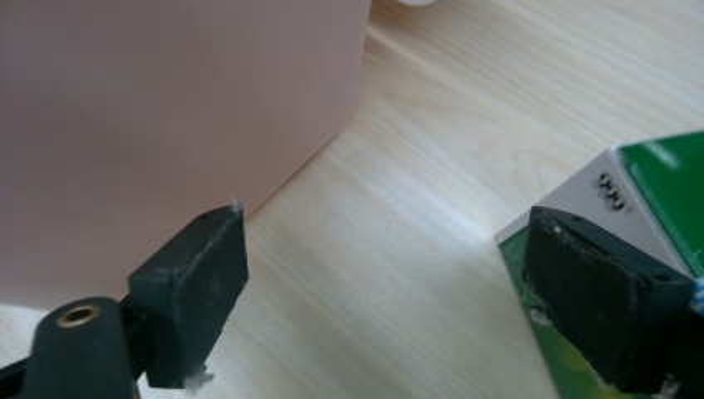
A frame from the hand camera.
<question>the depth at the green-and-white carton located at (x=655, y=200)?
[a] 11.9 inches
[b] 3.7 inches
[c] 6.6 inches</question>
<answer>b</answer>
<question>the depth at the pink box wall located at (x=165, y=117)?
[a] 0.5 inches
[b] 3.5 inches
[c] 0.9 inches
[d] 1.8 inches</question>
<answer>b</answer>
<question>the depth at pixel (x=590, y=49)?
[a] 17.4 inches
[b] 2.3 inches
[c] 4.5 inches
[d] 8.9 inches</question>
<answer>d</answer>
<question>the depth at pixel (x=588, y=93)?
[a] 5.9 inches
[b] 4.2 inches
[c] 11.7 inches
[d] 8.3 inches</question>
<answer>d</answer>
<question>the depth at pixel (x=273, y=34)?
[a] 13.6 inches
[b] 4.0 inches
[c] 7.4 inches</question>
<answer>b</answer>
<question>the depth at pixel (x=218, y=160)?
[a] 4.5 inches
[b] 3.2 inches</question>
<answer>a</answer>
